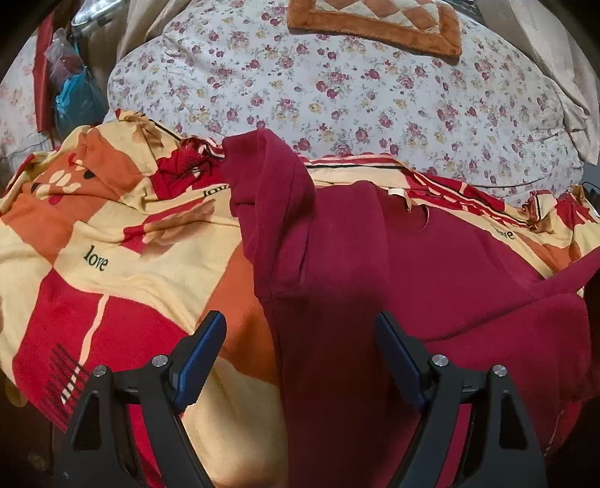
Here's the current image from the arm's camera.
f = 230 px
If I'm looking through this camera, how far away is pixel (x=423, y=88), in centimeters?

About 33.6 cm from the camera.

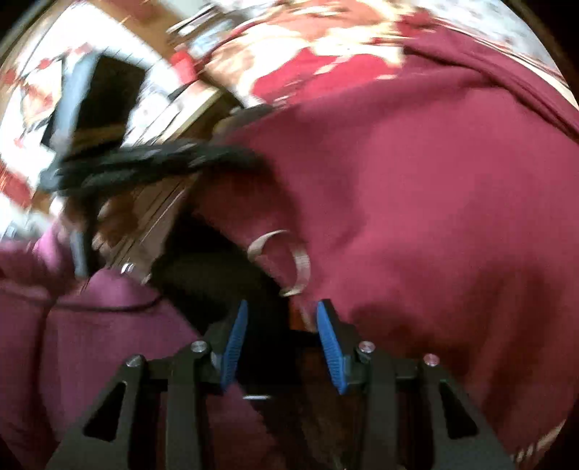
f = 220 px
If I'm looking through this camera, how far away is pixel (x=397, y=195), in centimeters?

About 11.5 cm from the camera.

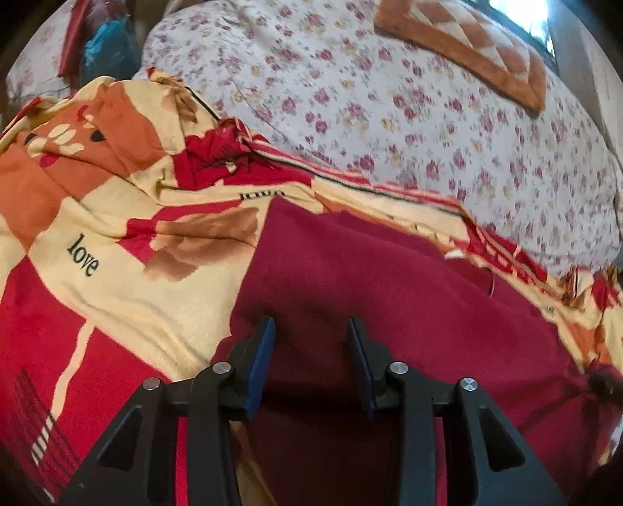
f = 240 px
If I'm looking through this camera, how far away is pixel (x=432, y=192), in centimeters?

About 34.4 cm from the camera.

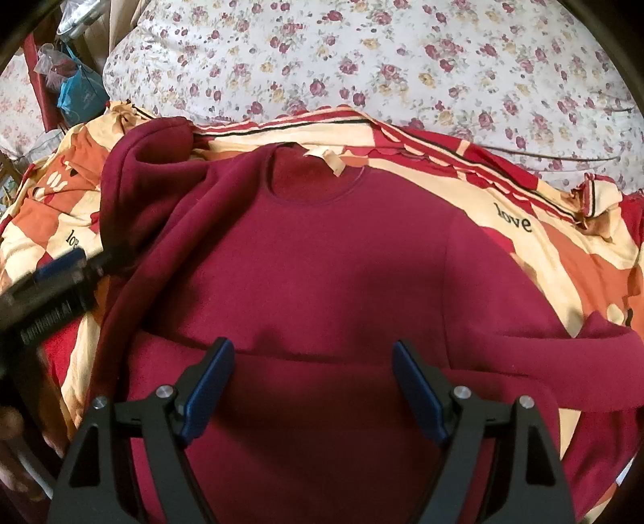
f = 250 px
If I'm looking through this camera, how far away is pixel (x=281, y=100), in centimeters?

About 32.0 cm from the camera.

